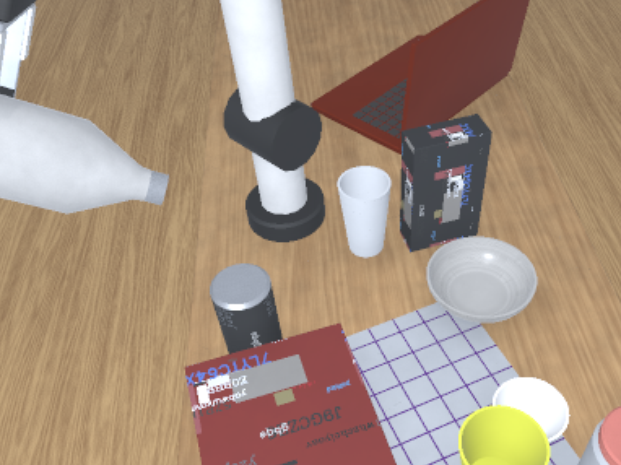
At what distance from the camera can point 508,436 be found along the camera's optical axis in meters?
0.622

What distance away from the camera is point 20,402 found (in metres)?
1.578

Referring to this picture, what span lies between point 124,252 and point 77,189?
54.66 inches

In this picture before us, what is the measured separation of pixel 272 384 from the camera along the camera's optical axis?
67.7cm

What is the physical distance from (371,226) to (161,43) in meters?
2.232

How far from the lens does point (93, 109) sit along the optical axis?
247.3cm

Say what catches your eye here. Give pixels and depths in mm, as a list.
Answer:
- box (442, 181): 795 mm
- bowl (482, 278): 820 mm

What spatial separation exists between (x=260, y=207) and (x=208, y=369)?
0.929ft

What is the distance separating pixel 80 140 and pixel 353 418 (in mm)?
365

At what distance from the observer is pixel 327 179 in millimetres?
994

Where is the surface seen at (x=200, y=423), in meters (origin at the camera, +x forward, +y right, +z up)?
(0.652, -0.111, -0.194)

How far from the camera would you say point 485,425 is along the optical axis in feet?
2.021

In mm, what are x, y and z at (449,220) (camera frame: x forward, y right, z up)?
(846, 184, 16)

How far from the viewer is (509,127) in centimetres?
104.9

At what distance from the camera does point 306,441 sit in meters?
0.626
